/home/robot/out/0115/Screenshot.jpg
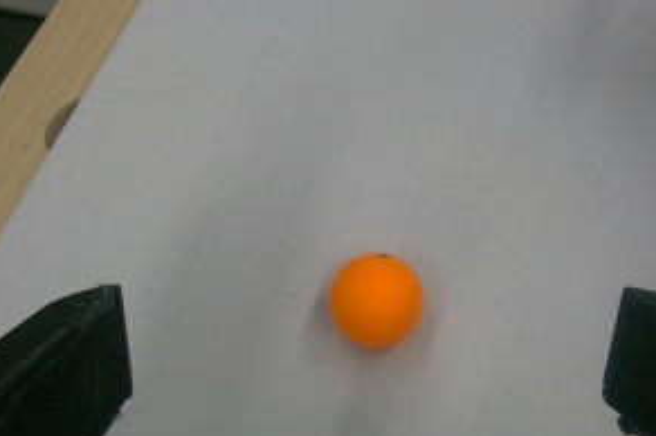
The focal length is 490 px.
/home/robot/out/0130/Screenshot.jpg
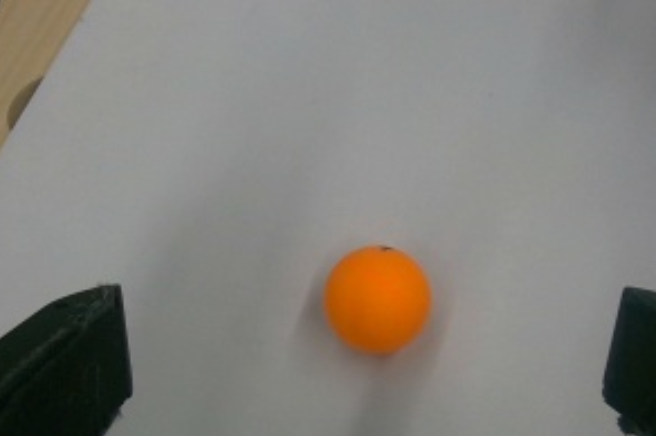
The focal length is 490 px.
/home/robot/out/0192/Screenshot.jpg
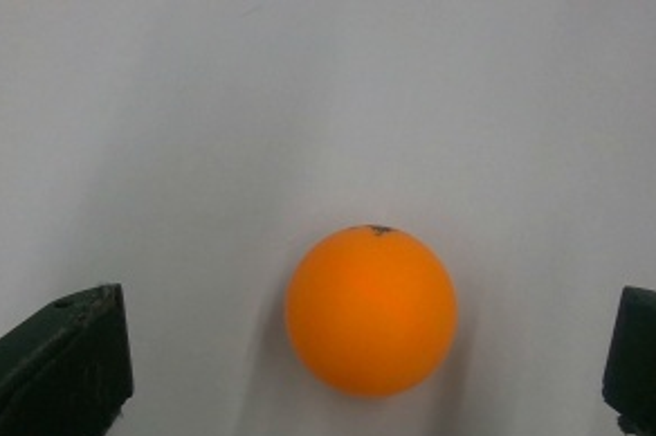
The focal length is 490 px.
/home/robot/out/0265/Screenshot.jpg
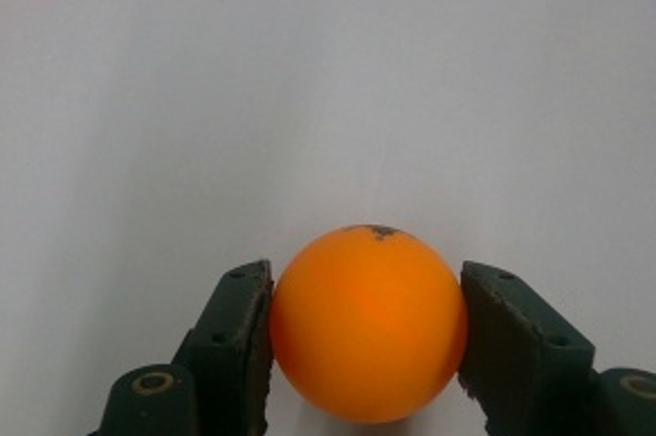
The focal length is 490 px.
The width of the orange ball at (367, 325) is 3.4 centimeters.
